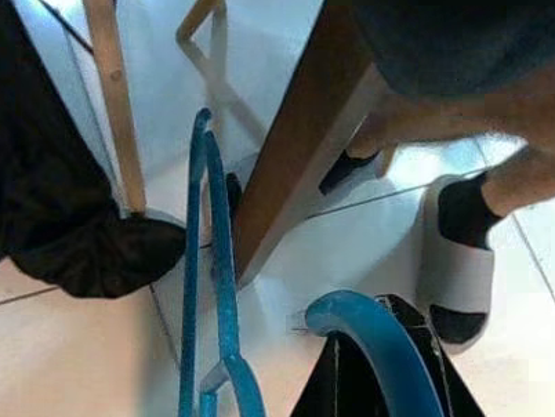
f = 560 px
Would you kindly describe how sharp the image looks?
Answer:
Somewhat soft and grainy.
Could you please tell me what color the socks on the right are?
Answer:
The socks on the right are black.
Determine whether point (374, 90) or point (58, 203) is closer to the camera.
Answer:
Point (374, 90).
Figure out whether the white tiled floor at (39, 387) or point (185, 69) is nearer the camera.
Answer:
The white tiled floor at (39, 387).
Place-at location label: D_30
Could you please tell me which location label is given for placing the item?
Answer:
The location label given is D_30.
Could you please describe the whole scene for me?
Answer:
The photo looks down at a pale tiled floor with wooden legs of furniture standing on it. A person's feet in dark socks and light slide sandals are on the right, and a dark trouser leg and shoe are on the left. Curved blue pieces and a black part appear in the foreground.
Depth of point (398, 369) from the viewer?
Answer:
7.1 centimeters.
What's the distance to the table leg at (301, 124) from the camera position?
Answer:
40.5 centimeters.
